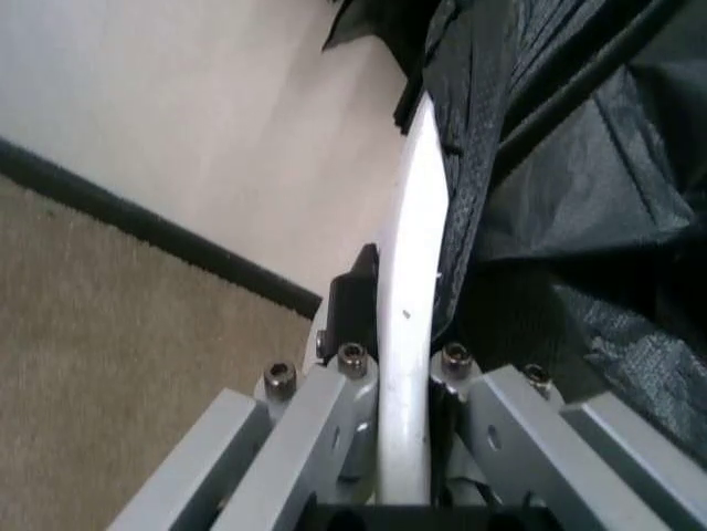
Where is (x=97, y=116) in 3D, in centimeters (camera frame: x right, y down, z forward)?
(-29.0, -12.8, 40.4)

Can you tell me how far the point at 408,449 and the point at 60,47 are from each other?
447 mm

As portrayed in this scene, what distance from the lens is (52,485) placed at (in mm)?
374

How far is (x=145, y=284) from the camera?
513mm

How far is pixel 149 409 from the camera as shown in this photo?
1.501 ft

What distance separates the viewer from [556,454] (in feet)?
0.198

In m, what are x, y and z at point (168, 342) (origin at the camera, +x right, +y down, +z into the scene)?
(-0.259, 0.080, 0.503)

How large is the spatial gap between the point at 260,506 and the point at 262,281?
1.912 feet

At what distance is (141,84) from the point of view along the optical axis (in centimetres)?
38.0

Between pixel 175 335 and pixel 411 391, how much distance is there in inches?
19.98

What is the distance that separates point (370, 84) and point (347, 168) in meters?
0.096

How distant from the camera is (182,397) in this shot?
1.609 ft

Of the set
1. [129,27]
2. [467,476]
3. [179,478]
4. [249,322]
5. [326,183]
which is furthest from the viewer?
[249,322]

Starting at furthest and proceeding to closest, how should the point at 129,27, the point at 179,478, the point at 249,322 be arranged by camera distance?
the point at 249,322 > the point at 129,27 > the point at 179,478

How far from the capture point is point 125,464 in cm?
42.1

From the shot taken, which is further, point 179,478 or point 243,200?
point 243,200

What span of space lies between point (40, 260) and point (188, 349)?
194mm

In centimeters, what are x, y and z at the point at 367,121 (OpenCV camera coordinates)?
(1.8, -12.8, 41.9)

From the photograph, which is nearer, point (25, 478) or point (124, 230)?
point (25, 478)

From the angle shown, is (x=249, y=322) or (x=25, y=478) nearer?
(x=25, y=478)

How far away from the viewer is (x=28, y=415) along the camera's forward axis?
0.382 m

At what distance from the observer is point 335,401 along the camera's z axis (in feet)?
0.241

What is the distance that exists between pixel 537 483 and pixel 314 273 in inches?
22.18
